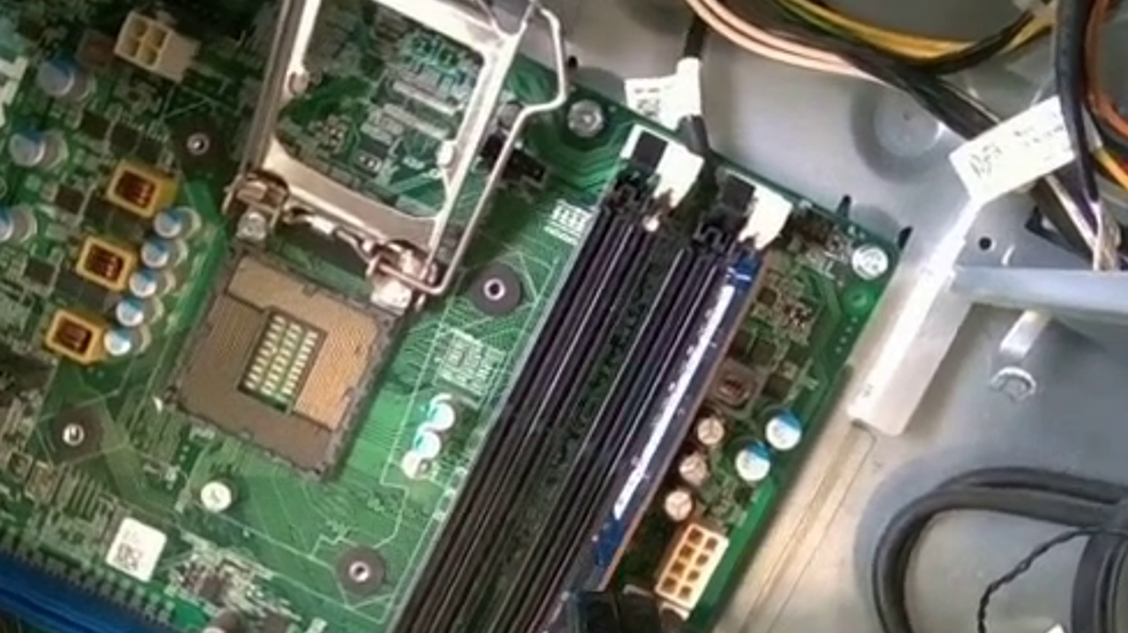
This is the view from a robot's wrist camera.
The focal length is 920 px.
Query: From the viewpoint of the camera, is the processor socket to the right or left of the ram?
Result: left
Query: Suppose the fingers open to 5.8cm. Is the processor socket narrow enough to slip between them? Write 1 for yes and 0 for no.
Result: 1
